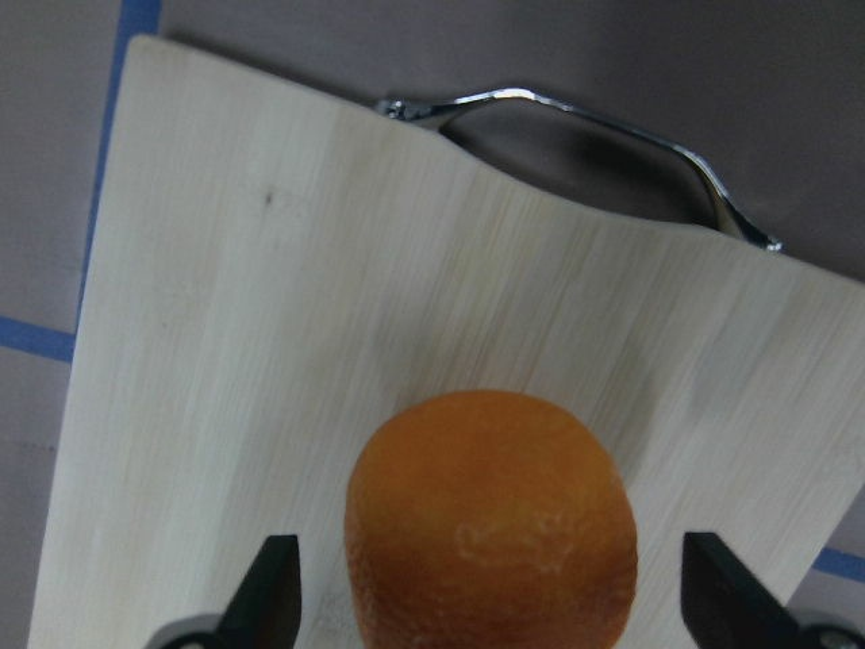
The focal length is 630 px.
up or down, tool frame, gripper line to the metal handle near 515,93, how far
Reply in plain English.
I'd say 0.12 m up.
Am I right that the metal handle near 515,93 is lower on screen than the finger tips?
No.
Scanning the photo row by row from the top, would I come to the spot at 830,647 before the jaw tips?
No.
